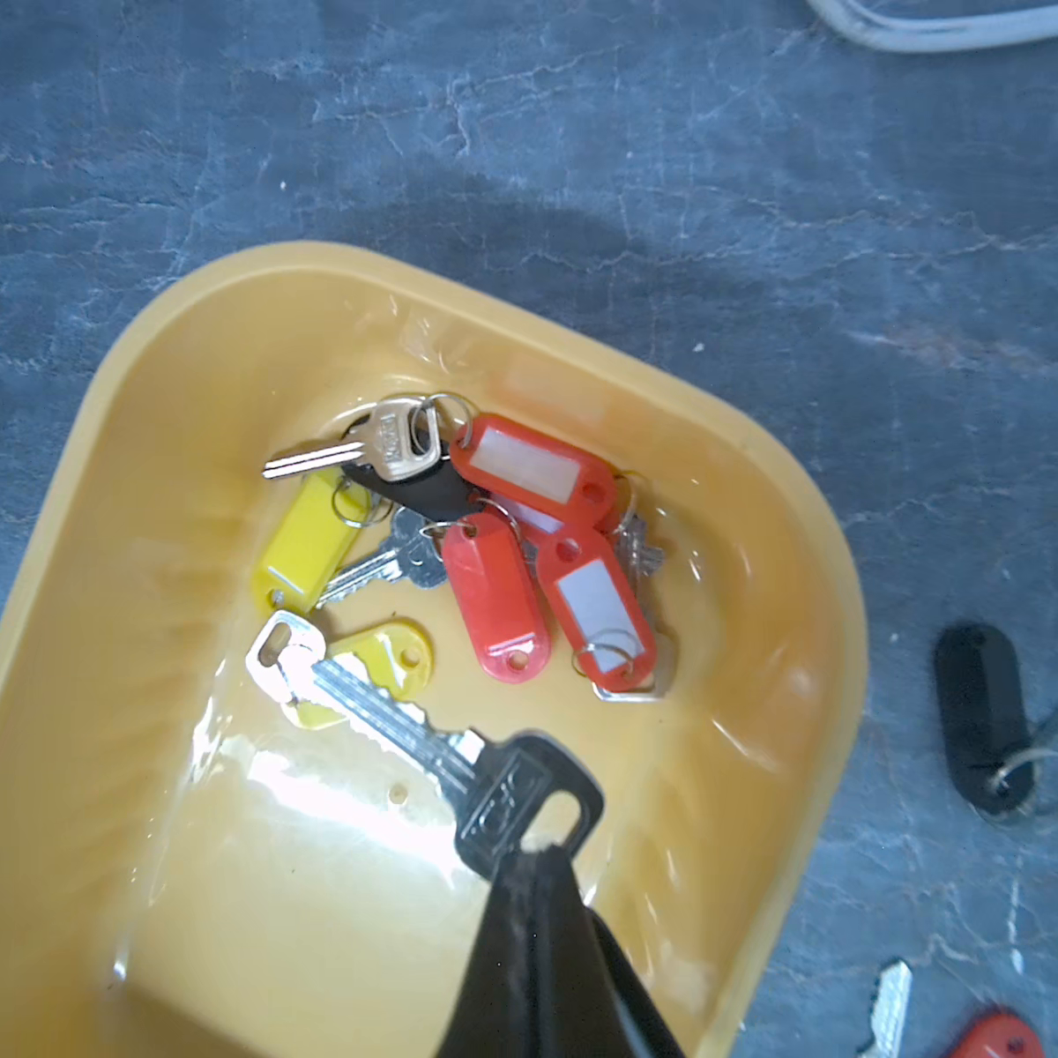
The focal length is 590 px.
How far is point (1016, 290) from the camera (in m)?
0.171
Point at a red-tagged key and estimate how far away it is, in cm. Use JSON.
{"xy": [482, 548], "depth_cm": 16.7}
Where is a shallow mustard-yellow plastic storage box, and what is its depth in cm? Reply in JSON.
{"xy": [189, 879], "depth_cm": 18.7}
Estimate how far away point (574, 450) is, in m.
0.167
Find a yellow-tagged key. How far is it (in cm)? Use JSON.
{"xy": [394, 648], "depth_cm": 17.9}
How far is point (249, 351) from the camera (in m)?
0.145
